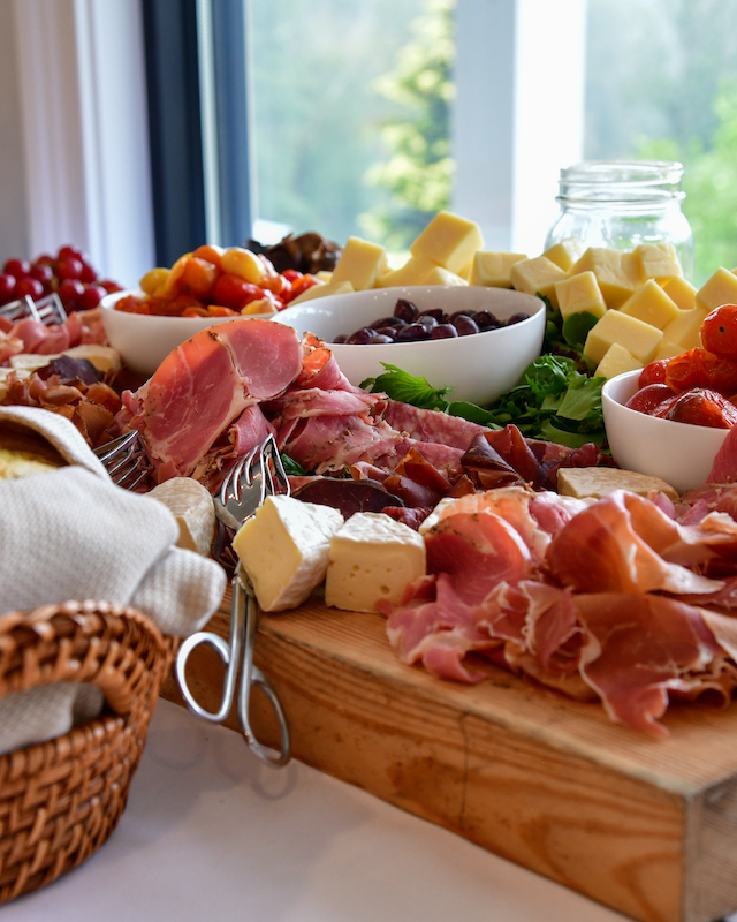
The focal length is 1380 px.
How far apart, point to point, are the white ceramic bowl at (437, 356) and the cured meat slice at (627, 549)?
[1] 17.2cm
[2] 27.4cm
2
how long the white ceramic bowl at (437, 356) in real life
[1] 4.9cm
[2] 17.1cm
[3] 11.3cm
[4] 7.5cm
2
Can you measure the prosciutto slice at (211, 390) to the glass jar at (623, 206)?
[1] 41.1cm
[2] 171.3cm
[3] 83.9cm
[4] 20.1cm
1
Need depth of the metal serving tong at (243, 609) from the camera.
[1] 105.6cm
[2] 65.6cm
2
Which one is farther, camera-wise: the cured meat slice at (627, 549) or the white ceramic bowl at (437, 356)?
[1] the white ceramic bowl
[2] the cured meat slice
1
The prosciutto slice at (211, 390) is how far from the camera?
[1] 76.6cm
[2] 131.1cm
1
